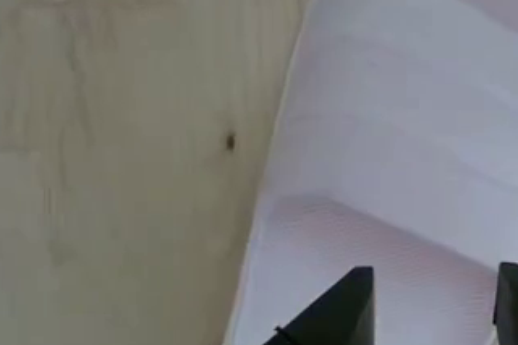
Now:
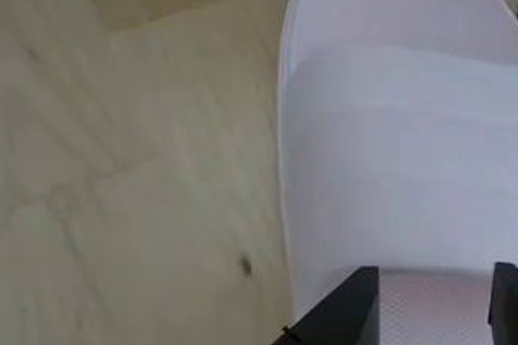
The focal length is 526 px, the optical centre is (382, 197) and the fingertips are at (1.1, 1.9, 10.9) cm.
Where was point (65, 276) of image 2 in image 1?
[60, 89]
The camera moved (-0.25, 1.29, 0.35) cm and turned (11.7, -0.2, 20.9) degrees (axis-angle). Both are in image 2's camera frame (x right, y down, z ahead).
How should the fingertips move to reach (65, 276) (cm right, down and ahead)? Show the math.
Match in image 1: (60, 89)
Lens distortion: small
Corrected for the turn = (60, 89) rotated by (-11.7, 0.2, -20.9) degrees = (64, 316)
Disparity in y = 316 - 276 = 40 px
Pixels from centre = 316 - 197 = 119 px
Depth = (focal length · move down - pixels from centre · move ahead) / disparity = (526 · 1.29 - 119 · 0.35) / 40 = (678.54 - 41.65) / 40 = 636.89 / 40 = 15.9 cm
Right of the camera = (x - centre x) · depth / focal length = (65 - 382) · 15.9 / 526 = -9.6 cm
Down from the camera = (y - centre y) · depth / focal length = (276 - 197) · 15.9 / 526 = 2.4 cm
Offset = (right, down, depth) - fingertips = (-9.6, 2.4, 15.9) - (1.1, 1.9, 10.9) = (-10.7, 0.5, 5.0) cm
If I closed now, would that point be between the fingertips? no
